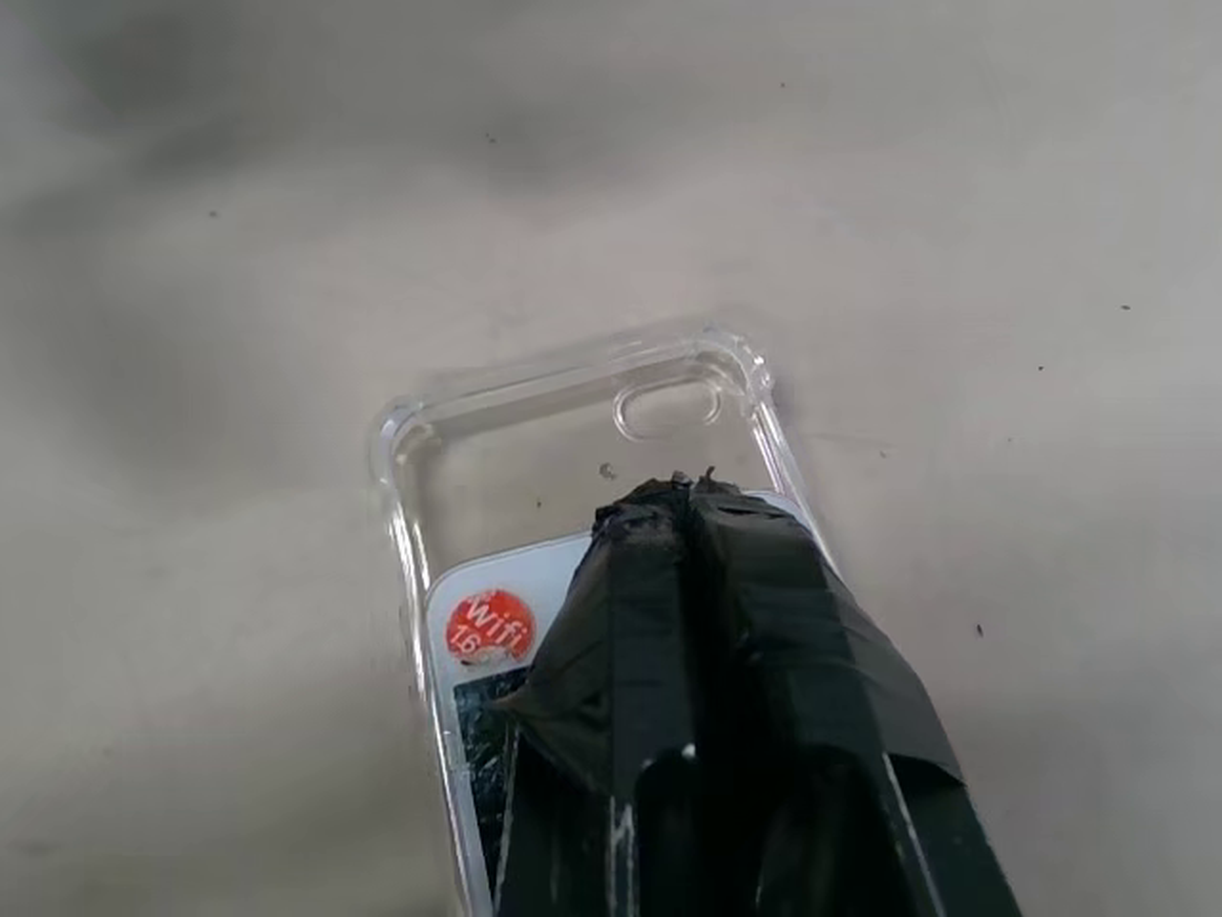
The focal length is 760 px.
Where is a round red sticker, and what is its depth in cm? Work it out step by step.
Pixel: (489, 629)
Edge pixels: (447, 633), (534, 620)
Size in pixels = sqrt((534 - 447)**2 + (633 - 620)**2) = 88 px
Physical size ~ 1.1 cm
Distance from the camera = focal length * physical size / size in pixels = 760 * 1.1 / 88 = 9.5 cm
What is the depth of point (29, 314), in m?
0.108
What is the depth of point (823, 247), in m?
0.113
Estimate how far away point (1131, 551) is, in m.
0.098
